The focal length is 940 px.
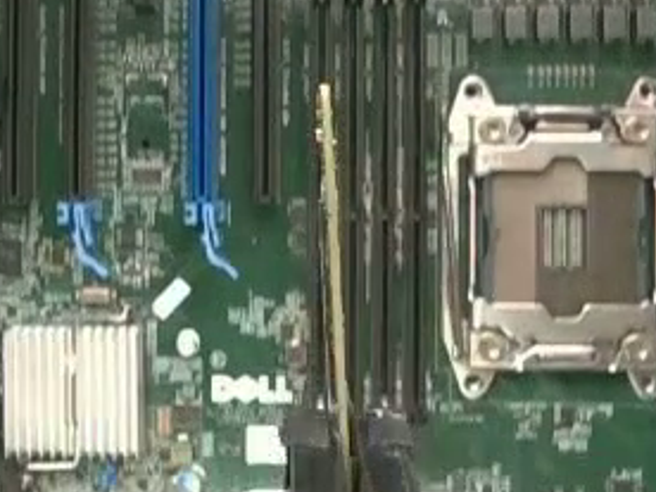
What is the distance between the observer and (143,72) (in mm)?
306

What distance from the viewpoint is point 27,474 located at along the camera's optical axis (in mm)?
311

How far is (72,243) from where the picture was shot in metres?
0.31

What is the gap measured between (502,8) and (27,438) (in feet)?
0.69

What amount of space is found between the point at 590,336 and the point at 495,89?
8.5cm

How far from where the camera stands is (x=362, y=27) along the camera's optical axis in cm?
30.3

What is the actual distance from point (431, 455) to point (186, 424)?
81mm

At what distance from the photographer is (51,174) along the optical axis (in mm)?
307

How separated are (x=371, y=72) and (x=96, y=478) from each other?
0.16 m

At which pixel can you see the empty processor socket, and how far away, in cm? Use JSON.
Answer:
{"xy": [554, 238], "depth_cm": 30.8}

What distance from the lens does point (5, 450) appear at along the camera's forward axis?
0.997 feet

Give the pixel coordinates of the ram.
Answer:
(333, 295)

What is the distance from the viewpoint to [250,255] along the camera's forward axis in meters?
0.31

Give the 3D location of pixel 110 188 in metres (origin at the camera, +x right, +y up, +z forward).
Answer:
(-0.073, 0.019, 0.308)

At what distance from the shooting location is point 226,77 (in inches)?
12.04

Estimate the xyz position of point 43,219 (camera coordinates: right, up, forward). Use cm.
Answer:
(-9.5, 0.9, 30.9)
